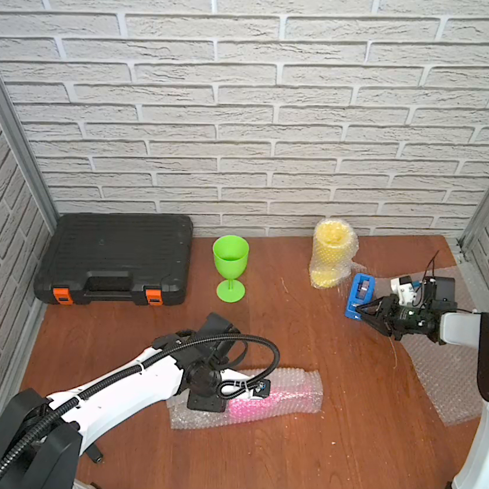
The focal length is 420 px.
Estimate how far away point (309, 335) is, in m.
1.033
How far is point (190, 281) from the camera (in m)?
1.140
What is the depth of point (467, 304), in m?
1.089
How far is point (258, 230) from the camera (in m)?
1.244
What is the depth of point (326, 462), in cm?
84.7
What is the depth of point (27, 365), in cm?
98.4
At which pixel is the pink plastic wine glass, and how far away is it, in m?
(279, 400), 0.828 m
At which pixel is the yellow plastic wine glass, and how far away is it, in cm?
(332, 237), 105.3 cm
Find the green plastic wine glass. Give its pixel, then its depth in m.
(230, 253), 1.033 m
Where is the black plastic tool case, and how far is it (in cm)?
(97, 257), 110.5 cm
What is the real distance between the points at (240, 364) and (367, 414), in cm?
34.5
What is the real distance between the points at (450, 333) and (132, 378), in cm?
55.6
